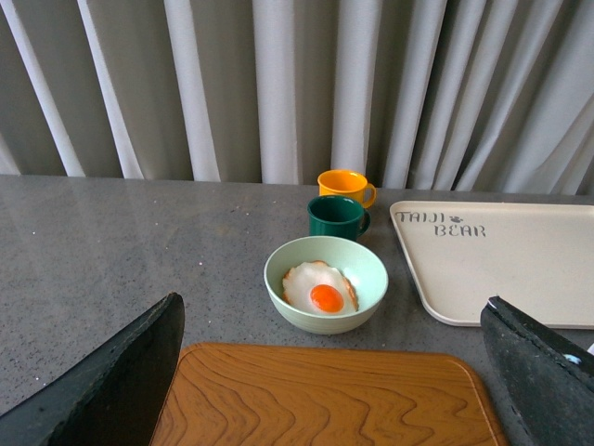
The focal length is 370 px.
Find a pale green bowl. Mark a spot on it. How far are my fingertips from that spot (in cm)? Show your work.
Where the fingertips would meet: at (328, 306), depth ~ 10.2 cm
Pale green bowl: at (359, 265), depth ~ 43.4 cm
Forward = object depth - fingertip depth = 43.4 - 10.2 = 33.2 cm
Right of the fingertips ~ 6.5 cm
Down from the fingertips ~ 2.2 cm
Straight-line distance = sqrt(forward**2 + right**2 + down**2) = sqrt(33.2**2 + 6.5**2 + 2.2**2) = 33.9 cm
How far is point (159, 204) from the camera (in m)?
0.631
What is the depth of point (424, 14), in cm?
51.4
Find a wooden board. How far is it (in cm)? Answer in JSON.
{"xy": [236, 394], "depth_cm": 32.0}
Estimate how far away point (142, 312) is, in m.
0.417
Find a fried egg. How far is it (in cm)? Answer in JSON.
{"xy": [316, 288], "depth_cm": 41.2}
